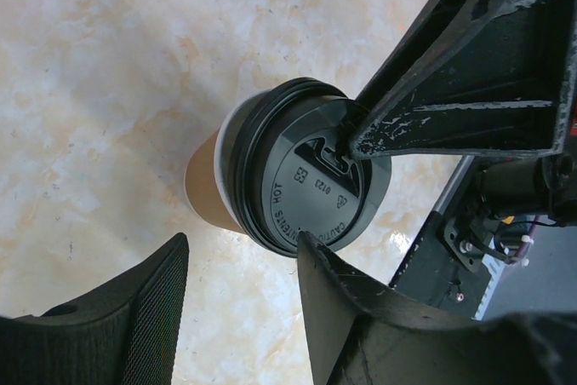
Forward gap along the approach axis between gripper tips and the black lid at 300,188? No need to be exact.
31 mm
To center the gripper on the black lid at 300,188, go left or right?
right
